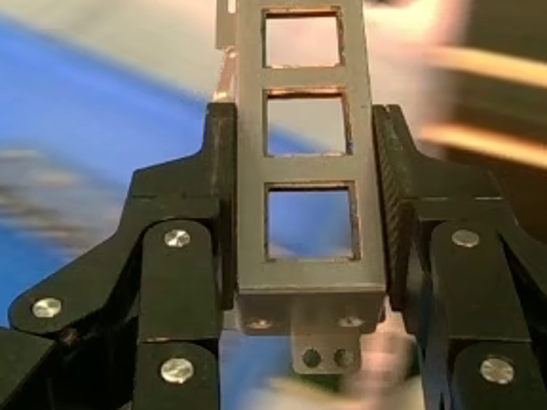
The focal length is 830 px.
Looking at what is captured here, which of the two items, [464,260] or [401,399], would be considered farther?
[401,399]

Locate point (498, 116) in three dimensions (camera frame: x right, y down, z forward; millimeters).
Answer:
(288, -114, 1061)

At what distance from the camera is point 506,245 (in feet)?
0.40

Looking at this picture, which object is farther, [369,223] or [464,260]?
[369,223]

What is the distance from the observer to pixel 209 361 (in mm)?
100

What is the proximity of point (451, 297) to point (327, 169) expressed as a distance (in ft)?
0.17

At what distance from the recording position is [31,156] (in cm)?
38.8

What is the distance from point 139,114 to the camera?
1.192 ft

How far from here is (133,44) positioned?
0.52 m

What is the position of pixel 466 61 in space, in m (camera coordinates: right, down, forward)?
(0.245, -0.183, 1.044)

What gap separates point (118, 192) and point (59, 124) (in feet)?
0.14

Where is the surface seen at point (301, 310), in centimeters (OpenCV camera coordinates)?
(0.5, 1.9, 15.0)

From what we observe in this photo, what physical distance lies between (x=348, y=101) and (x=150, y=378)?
83 millimetres

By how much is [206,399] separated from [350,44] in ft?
0.32

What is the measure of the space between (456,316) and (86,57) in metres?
0.29

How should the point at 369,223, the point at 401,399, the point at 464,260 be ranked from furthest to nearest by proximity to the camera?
1. the point at 401,399
2. the point at 369,223
3. the point at 464,260

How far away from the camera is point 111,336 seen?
11.2 centimetres

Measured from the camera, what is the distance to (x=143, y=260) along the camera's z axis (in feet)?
0.38

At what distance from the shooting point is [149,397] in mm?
95

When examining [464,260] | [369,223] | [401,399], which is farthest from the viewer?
[401,399]

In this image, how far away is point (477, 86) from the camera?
3.489 feet

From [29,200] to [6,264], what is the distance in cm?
3.0

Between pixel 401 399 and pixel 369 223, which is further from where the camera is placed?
pixel 401 399
